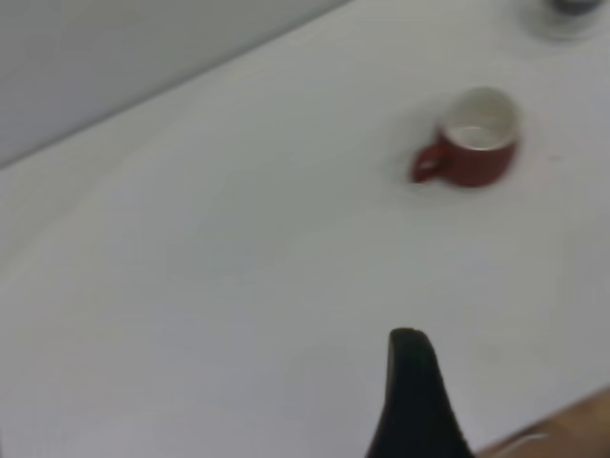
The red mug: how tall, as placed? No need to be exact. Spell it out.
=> seventy-six millimetres
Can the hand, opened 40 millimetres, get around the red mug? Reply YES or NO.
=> NO
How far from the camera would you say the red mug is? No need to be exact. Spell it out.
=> six hundred fifty-nine millimetres
